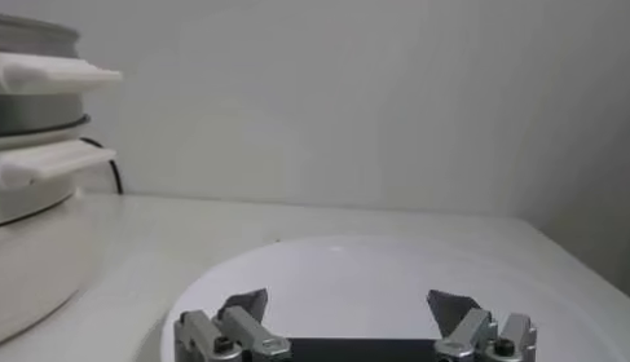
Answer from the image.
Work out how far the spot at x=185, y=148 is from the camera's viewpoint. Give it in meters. Approximately 0.646 meters
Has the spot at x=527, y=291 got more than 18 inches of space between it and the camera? No
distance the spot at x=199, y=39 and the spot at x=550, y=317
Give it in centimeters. Approximately 54.5 centimeters
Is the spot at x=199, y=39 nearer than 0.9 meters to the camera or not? Yes
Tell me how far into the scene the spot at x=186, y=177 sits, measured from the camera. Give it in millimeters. Approximately 658 millimeters
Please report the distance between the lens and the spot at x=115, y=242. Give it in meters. Approximately 0.488 meters
